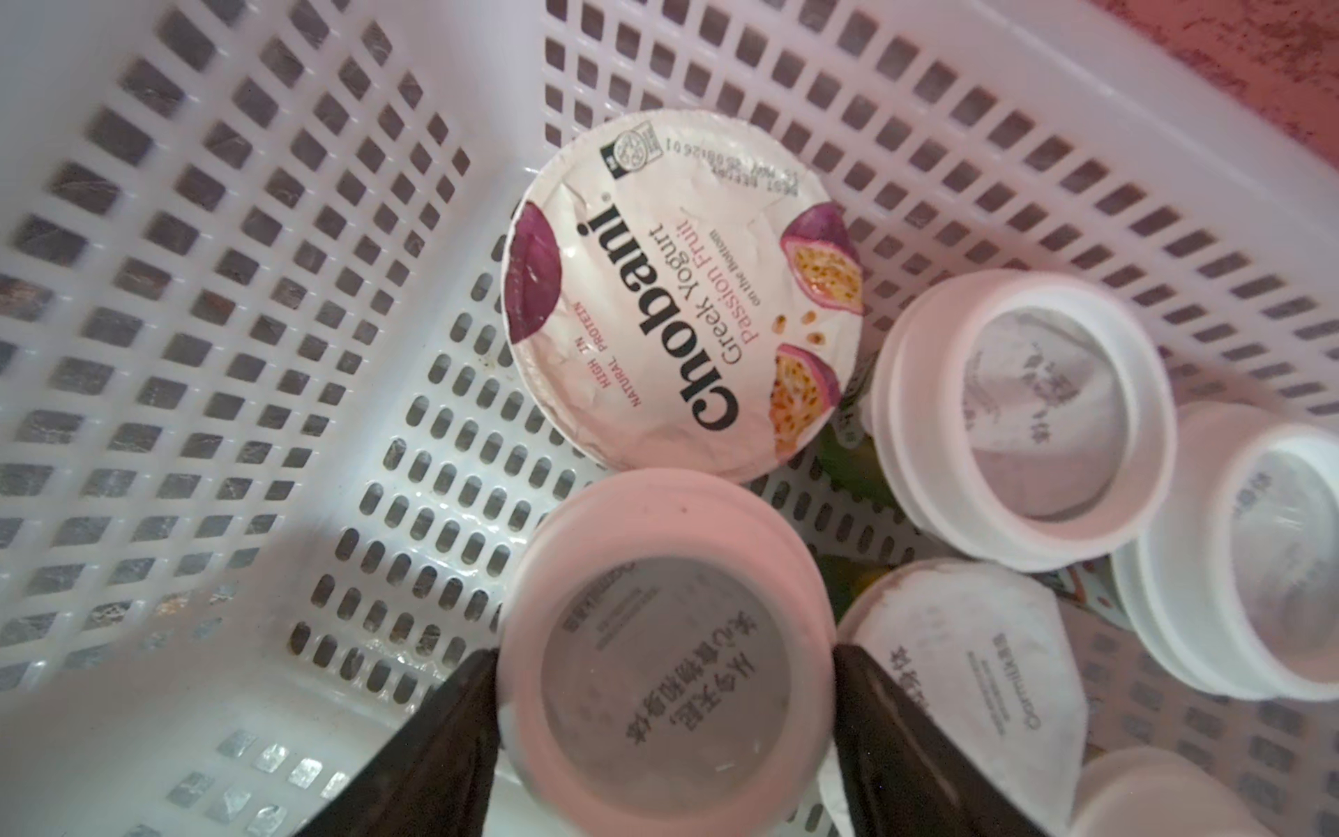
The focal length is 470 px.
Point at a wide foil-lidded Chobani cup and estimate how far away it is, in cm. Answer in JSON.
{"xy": [681, 289], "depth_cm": 12.5}
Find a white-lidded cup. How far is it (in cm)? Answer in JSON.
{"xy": [718, 702], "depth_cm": 9.1}
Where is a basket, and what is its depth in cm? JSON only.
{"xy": [286, 466], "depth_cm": 14.2}
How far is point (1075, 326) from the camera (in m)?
0.119
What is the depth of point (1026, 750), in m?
0.113
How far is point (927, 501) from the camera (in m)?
0.113
